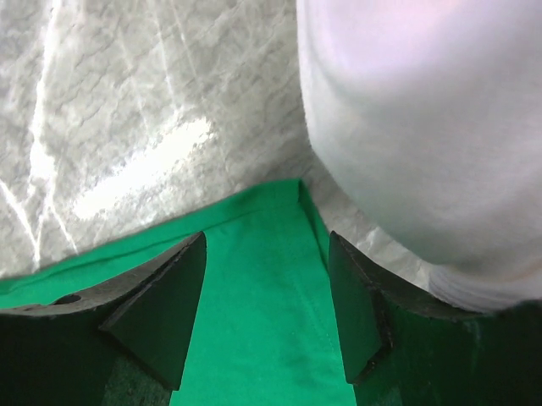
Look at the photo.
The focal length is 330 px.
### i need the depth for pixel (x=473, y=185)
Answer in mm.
139 mm

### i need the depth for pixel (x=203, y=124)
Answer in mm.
161 mm

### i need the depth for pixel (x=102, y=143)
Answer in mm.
166 mm

